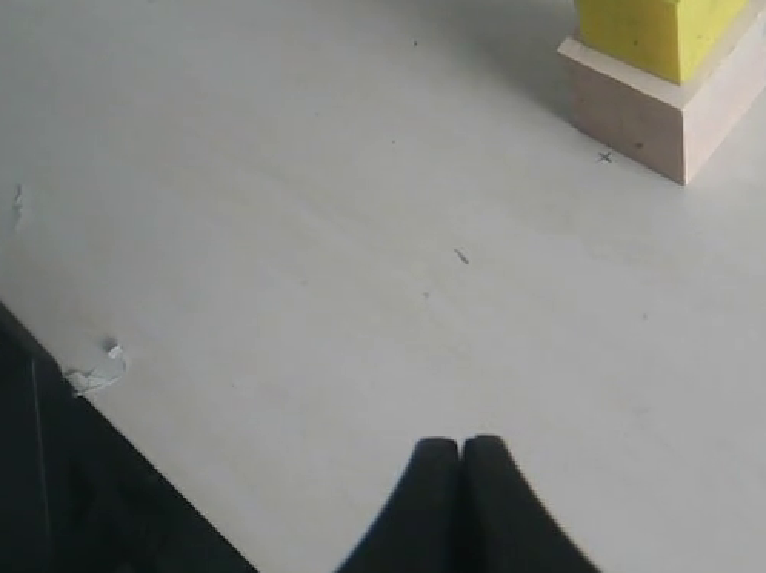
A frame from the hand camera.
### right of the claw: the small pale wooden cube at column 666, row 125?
Yep

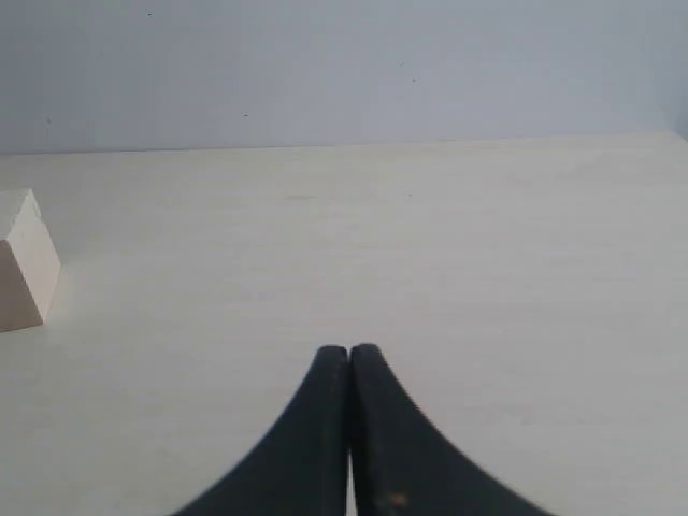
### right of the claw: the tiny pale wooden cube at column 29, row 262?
Nope

